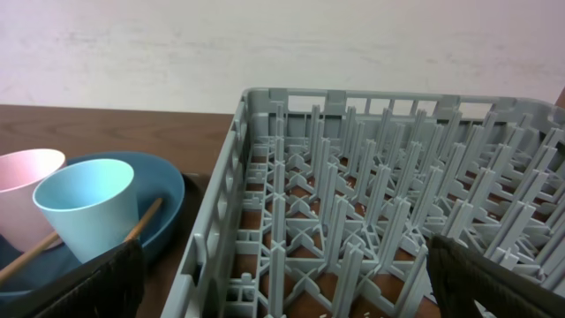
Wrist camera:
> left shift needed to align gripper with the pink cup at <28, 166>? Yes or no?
yes
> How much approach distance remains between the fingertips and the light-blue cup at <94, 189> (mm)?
172 millimetres
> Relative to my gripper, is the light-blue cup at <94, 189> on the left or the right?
left
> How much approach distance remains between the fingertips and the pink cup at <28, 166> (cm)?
18.9 centimetres
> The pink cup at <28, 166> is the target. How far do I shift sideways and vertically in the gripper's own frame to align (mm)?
left 261 millimetres and down 59 millimetres
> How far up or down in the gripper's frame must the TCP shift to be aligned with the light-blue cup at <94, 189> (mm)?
down 76 millimetres
